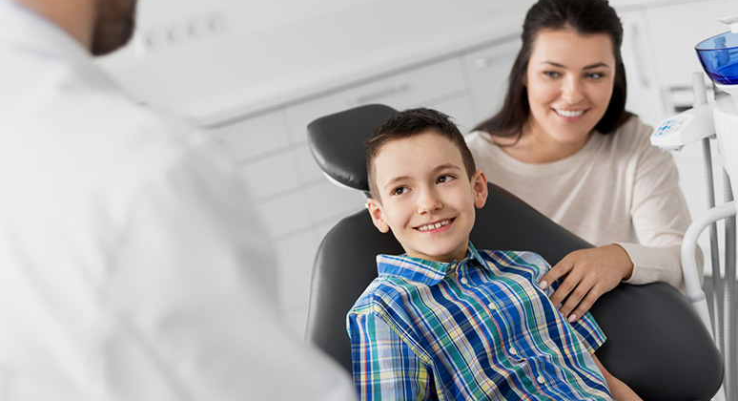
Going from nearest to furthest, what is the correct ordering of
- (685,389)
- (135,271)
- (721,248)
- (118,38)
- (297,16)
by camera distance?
1. (135,271)
2. (118,38)
3. (685,389)
4. (721,248)
5. (297,16)

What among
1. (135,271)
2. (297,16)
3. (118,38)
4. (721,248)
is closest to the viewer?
(135,271)

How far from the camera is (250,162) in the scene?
2.98m

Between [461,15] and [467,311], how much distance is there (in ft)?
8.76

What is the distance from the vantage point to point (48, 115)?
610mm

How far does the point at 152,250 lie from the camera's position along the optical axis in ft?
1.99

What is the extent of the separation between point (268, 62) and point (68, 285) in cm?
300

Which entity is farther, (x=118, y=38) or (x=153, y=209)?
(x=118, y=38)

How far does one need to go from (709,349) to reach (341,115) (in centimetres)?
81

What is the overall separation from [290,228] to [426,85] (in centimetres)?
80

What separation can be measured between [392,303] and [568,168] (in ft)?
2.23

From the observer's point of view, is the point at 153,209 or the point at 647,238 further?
the point at 647,238

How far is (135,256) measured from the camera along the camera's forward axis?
0.60 m

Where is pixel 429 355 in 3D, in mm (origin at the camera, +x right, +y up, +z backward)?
(97, -248, -1283)

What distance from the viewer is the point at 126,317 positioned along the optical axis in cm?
60

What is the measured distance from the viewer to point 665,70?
276 cm

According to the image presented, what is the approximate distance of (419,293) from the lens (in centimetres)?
135

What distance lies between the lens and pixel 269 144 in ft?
9.87

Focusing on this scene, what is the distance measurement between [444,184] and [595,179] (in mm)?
522

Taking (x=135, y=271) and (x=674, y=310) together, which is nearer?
(x=135, y=271)

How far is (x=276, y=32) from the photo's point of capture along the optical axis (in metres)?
3.51

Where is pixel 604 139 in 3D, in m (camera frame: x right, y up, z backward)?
(0.53, 0.14, -1.81)

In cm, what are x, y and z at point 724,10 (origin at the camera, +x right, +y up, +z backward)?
(106, 57, -241)
